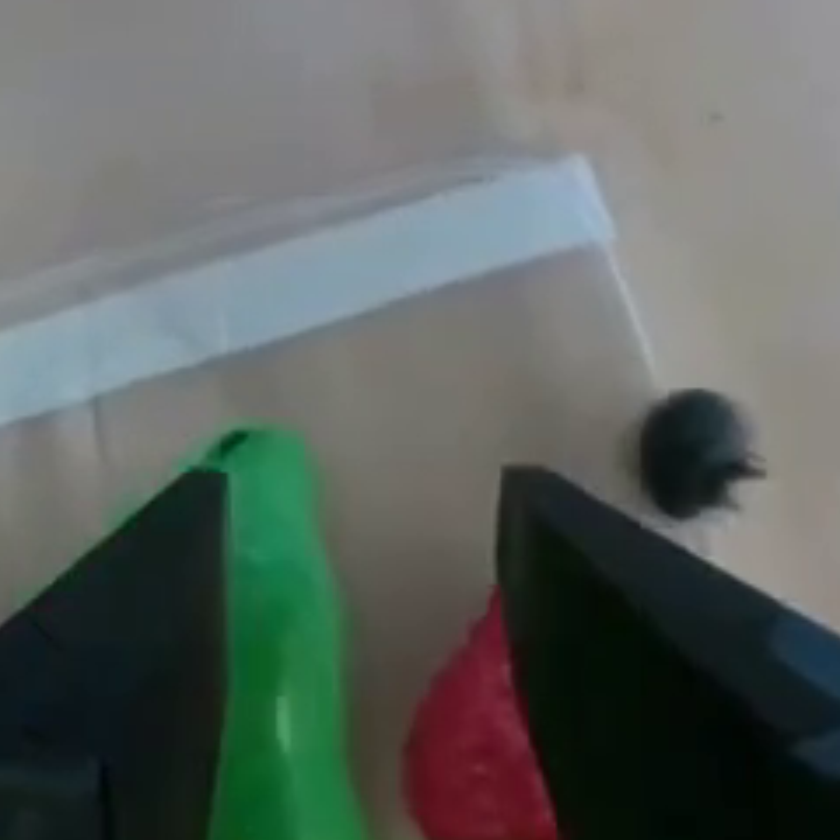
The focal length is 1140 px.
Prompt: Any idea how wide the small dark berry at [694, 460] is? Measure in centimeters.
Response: 1.5cm

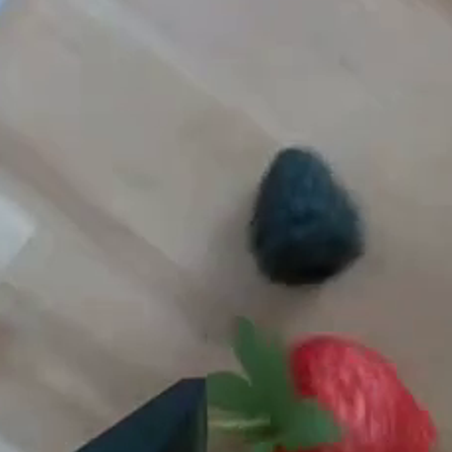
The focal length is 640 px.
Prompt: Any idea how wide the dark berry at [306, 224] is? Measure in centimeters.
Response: 2.1cm

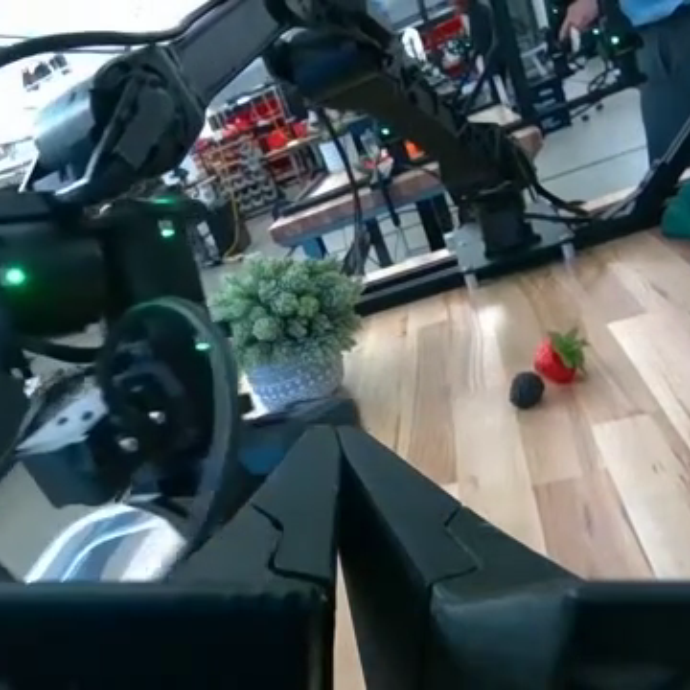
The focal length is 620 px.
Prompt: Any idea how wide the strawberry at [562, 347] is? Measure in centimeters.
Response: 3.4cm

